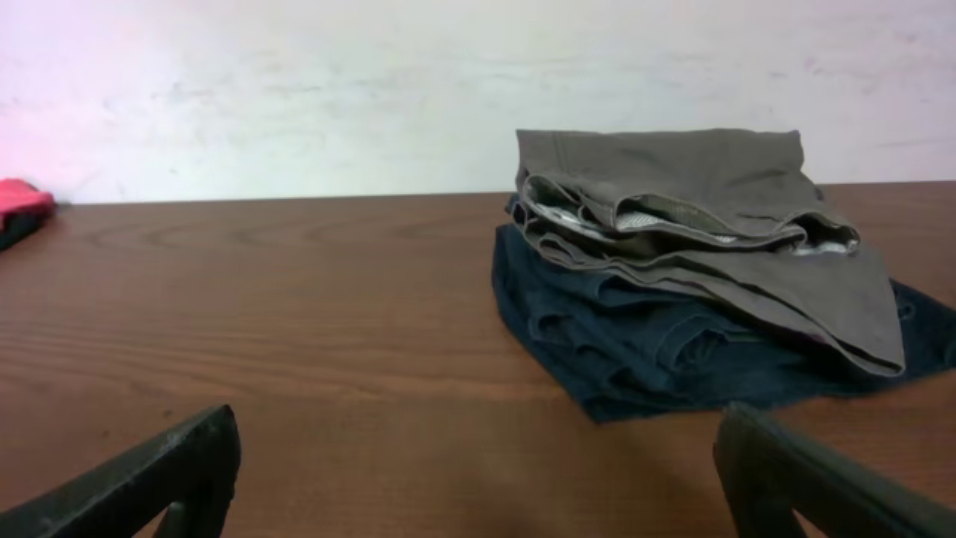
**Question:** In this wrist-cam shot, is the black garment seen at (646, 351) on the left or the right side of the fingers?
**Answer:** To line up with the black garment seen at (646, 351), the gripper must shift right.

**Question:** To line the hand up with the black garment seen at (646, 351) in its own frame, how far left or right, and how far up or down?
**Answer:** The alignment correction needed for the black garment seen at (646, 351) in the end effector's frame is 0.11 meters to the right and 0.11 meters down.

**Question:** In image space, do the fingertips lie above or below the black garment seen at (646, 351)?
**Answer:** The fingertips appear below the black garment seen at (646, 351) in the 2D image.

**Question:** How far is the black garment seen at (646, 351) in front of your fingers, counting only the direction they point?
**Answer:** Measured along the approach axis, the fingertips are short of the black garment seen at (646, 351) by 0.20 meters.

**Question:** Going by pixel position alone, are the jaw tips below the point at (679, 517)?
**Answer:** No.

